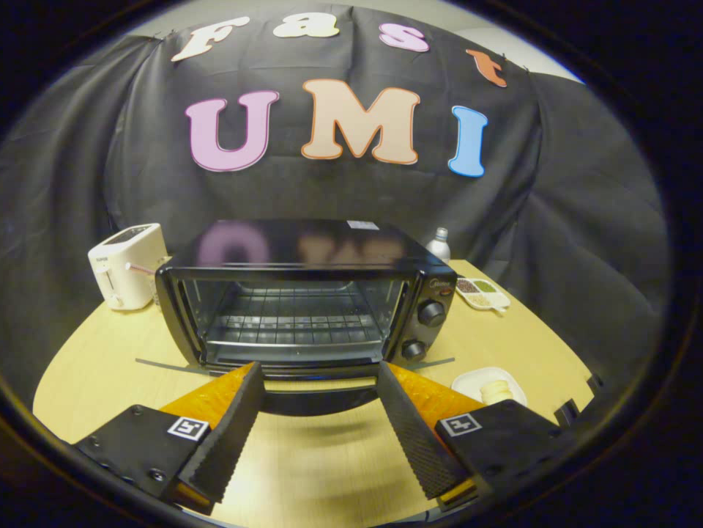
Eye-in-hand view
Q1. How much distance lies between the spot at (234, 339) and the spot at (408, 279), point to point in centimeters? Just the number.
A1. 25.2

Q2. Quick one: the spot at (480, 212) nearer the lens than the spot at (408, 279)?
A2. no

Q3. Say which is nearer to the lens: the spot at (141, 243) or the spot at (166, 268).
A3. spot at (166, 268)

